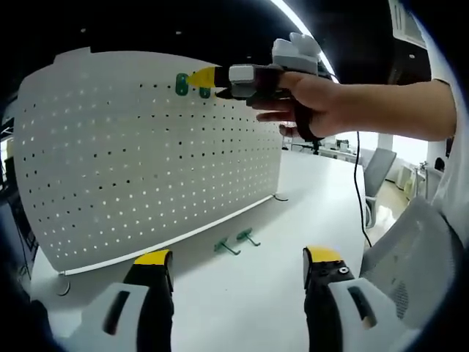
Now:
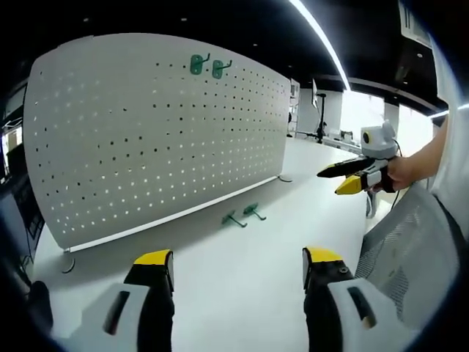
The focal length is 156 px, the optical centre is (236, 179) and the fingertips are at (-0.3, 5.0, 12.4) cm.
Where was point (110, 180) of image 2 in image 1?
[106, 207]
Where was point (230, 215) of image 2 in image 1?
[222, 242]
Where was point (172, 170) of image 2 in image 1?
[169, 195]
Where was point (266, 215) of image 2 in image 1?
[260, 241]
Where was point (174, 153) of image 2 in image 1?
[171, 178]
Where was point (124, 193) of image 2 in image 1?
[120, 220]
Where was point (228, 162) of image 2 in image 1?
[227, 183]
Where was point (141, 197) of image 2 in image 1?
[138, 224]
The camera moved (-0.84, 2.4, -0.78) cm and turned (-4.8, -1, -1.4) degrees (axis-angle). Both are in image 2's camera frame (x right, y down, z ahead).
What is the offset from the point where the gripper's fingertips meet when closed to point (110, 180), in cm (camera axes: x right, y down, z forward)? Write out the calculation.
In image 1: (106, 207)
Lens distortion: too large to triangulate
Estimated depth: about 19.6 cm
Right of the camera: about -21.0 cm
Down from the camera: about 0.3 cm
Offset = (right, down, depth) - fingertips = (-21.0, 0.3, 19.6) - (-0.3, 5.0, 12.4) = (-20.7, -4.7, 7.2) cm
Between the fingers? no
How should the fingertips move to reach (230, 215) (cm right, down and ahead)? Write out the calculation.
In image 1: (222, 242)
Lens distortion: too large to triangulate
Estimated depth: about 32.6 cm
Right of the camera: about -1.3 cm
Down from the camera: about 7.8 cm
Offset = (right, down, depth) - fingertips = (-1.3, 7.8, 32.6) - (-0.3, 5.0, 12.4) = (-1.0, 2.8, 20.2) cm
Between the fingers? no
